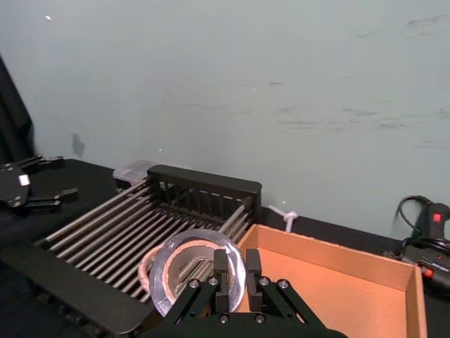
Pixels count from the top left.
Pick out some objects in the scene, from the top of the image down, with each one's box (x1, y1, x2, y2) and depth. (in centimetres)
1. black metal dish rack: [1, 165, 262, 337]; 37.8 cm
2. white plastic hook: [268, 205, 298, 232]; 44.1 cm
3. orange cardboard box: [238, 225, 427, 338]; 31.9 cm
4. beige tape roll: [138, 244, 162, 293]; 35.3 cm

